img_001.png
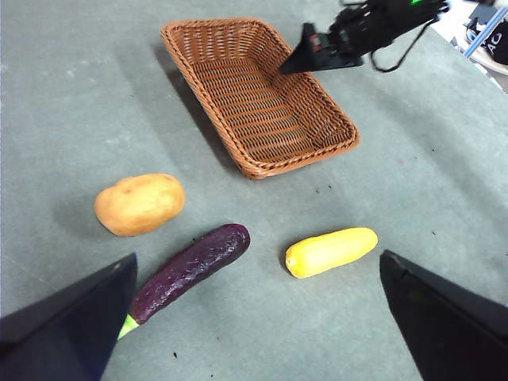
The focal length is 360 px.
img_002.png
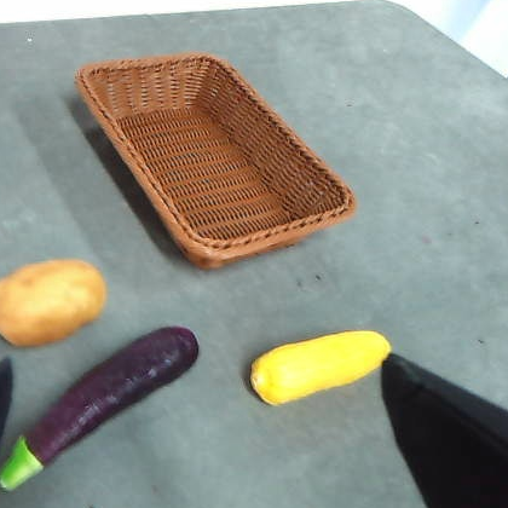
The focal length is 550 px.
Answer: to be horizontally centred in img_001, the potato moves right.
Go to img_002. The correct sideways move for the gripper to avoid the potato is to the right.
